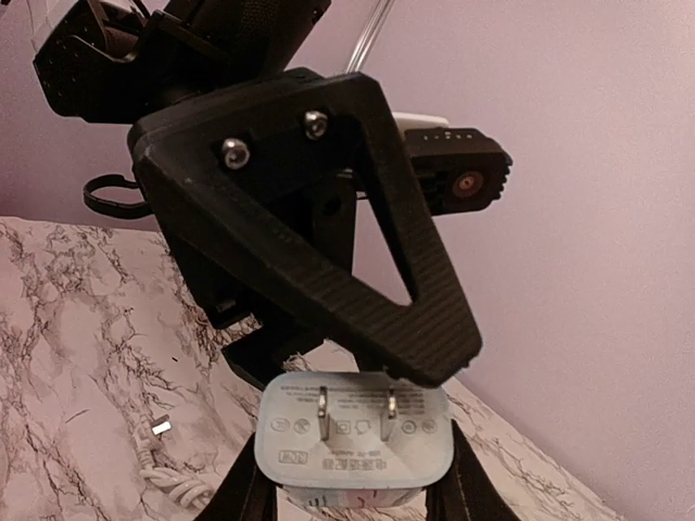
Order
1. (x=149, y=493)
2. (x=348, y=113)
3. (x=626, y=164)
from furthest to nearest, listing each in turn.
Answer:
(x=626, y=164), (x=149, y=493), (x=348, y=113)

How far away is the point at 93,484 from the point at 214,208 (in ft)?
0.963

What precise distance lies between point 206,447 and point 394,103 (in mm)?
755

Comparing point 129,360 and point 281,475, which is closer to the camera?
point 281,475

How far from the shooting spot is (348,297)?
0.067m

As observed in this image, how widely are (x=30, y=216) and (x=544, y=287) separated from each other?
932 mm

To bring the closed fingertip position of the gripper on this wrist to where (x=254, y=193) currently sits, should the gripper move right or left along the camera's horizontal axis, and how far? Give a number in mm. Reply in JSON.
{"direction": "left", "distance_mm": 21}

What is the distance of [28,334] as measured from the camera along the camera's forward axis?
30.4 centimetres

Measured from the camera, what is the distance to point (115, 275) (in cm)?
48.4

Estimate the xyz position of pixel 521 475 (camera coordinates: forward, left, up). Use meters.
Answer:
(0.433, -0.264, -0.313)

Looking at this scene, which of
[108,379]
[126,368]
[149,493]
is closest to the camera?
[149,493]

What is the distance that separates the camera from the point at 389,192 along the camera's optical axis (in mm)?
79

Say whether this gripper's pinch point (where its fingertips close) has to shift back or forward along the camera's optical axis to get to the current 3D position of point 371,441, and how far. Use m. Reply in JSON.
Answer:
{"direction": "back", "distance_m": 0.023}

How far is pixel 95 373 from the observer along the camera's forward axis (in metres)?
0.316

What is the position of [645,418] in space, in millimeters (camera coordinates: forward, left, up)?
(415, -485, -253)

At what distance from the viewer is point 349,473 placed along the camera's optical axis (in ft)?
0.217

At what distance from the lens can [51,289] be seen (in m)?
0.385

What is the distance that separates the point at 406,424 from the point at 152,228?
0.742 meters

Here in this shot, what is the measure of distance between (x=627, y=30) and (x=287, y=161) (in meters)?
0.742

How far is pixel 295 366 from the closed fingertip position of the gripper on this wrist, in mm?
413

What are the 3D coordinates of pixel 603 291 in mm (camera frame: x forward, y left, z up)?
(492, -420, -53)

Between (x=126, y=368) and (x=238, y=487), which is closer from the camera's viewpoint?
(x=238, y=487)

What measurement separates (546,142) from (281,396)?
65.7cm

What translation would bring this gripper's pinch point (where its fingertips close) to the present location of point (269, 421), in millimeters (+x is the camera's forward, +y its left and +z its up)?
(-20, 16, 17)

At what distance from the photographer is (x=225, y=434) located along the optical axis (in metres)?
0.334

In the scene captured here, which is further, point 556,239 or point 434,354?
point 556,239

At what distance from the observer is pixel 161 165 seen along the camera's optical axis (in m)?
0.069
